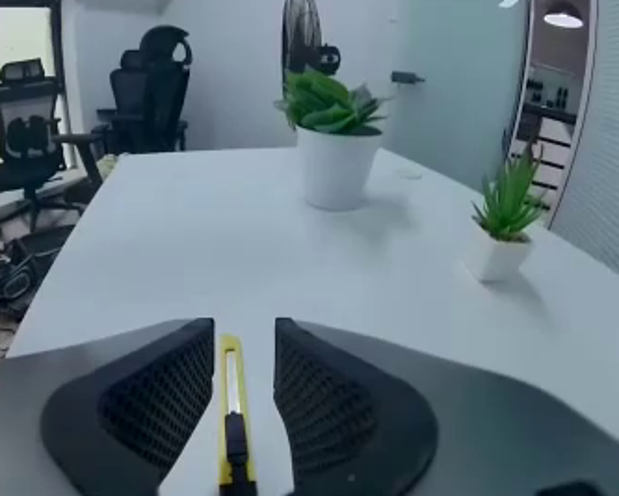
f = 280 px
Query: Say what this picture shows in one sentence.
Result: A gripper with two dark fingers is positioned around a yellow and black utility knife at a white table with two potted plants on it.
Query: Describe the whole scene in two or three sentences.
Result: A white table fills most of the view, with two green plants in white pots standing on it and a yellow and black utility knife between the dark fingers of a gripper in the foreground. Black office chairs stand behind the table on the left, near a pale wall. On the right, a glass-like panel and an opening lead to another area with a hanging lamp.
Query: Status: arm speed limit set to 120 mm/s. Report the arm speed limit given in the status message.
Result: 120 mm/s
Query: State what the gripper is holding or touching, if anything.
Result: A yellow and black utility knife is between the gripper's fingers, though it isn't clear whether they are touching it.
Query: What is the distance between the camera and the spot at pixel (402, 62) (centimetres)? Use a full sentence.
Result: Seen from the camera, the spot at pixel (402, 62) lies at a depth of 171.3 centimetres.
